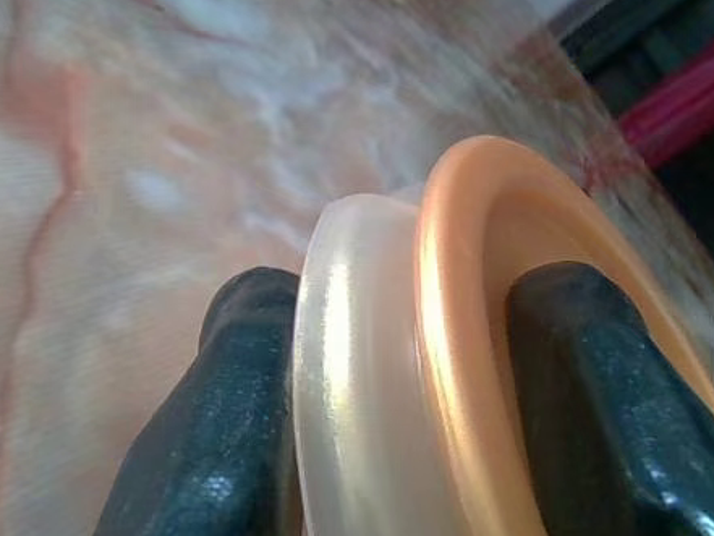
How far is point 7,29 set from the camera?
0.150 metres

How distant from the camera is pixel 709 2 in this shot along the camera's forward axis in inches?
30.07

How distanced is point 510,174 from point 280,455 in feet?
0.222

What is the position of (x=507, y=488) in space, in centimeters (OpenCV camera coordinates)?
(1.5, 2.2, 6.5)

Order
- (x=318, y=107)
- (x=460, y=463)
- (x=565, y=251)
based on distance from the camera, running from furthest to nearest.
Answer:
(x=318, y=107)
(x=565, y=251)
(x=460, y=463)

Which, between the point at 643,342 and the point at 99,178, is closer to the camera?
the point at 643,342

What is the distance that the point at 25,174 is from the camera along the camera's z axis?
0.133 meters

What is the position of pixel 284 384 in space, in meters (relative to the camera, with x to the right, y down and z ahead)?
(-0.008, 0.013, 0.071)

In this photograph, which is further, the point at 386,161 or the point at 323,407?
the point at 386,161

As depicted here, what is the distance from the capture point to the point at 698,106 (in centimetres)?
65.3

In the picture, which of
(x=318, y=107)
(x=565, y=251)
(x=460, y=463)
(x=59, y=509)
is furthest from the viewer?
(x=318, y=107)

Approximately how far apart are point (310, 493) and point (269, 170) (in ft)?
0.457

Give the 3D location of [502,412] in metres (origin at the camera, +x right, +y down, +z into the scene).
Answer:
(0.016, 0.016, 0.071)

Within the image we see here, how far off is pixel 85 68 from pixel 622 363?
14.5 centimetres

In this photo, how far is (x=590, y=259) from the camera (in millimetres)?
141

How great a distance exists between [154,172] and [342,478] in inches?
4.54

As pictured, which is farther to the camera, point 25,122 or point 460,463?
point 25,122

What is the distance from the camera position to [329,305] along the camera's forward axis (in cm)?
7.3

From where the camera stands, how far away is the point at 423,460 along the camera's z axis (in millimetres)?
65

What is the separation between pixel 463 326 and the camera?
0.073 m

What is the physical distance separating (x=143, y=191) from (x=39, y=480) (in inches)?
2.80

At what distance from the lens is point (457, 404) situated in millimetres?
67

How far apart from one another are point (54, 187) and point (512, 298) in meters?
0.098
